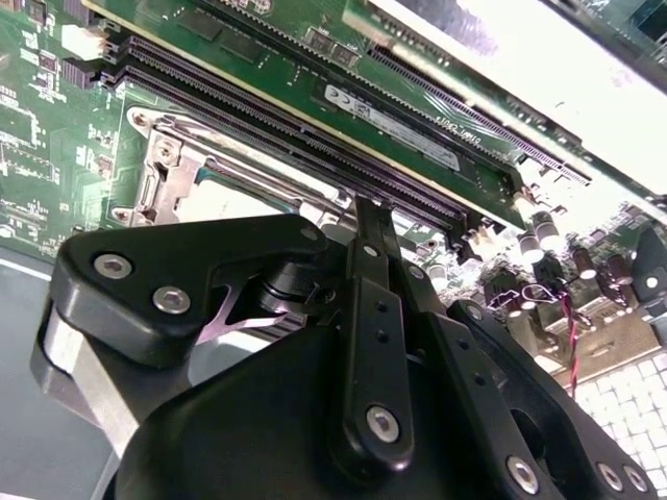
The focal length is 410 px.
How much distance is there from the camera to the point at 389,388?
0.230 ft

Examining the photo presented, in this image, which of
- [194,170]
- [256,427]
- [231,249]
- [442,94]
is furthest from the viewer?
[194,170]

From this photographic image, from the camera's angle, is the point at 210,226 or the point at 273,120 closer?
the point at 210,226

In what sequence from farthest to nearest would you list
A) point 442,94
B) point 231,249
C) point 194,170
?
point 194,170, point 442,94, point 231,249

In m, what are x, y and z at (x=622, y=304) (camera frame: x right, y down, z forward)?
(0.124, 0.024, 0.174)

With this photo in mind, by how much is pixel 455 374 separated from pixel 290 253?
4.8cm

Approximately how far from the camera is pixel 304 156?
15.0 cm

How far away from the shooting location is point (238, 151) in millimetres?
155

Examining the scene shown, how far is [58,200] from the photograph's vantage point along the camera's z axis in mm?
185

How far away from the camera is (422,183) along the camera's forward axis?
0.15 m

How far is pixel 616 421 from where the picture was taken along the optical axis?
0.16m

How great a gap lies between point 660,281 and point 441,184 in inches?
4.49

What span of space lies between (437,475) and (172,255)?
6.3 centimetres

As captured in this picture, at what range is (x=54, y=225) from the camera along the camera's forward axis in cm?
19.8

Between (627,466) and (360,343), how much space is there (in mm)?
61

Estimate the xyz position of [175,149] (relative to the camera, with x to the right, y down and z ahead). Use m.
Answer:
(-0.058, -0.036, 0.151)

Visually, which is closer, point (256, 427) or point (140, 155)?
point (256, 427)

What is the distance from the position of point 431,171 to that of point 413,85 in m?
0.03

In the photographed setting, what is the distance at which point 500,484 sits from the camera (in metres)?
0.06

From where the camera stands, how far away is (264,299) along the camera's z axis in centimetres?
11.1

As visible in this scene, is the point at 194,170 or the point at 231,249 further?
the point at 194,170

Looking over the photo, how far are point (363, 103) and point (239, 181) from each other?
62 millimetres

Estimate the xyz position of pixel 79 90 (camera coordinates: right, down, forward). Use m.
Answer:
(-0.089, -0.056, 0.144)
